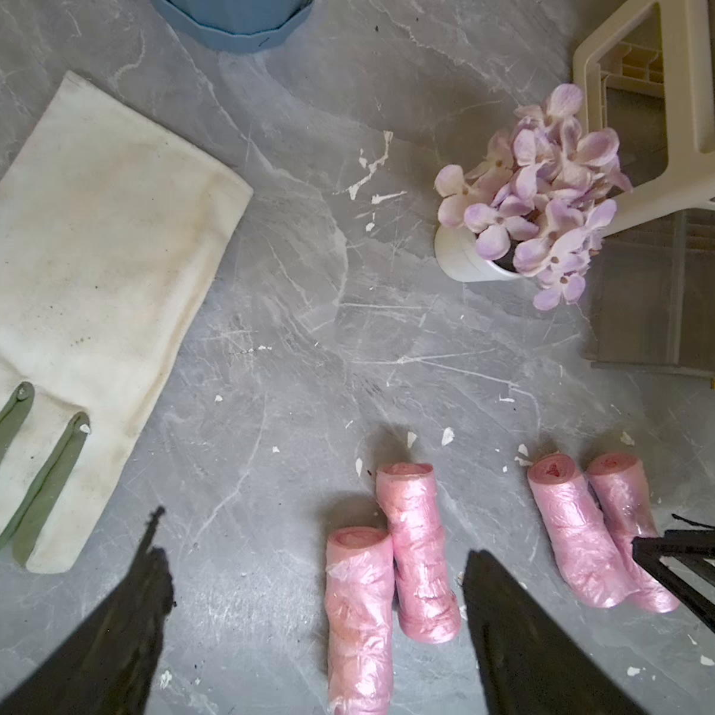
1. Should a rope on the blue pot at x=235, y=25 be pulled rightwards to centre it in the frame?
yes
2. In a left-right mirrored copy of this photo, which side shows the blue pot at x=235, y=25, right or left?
right
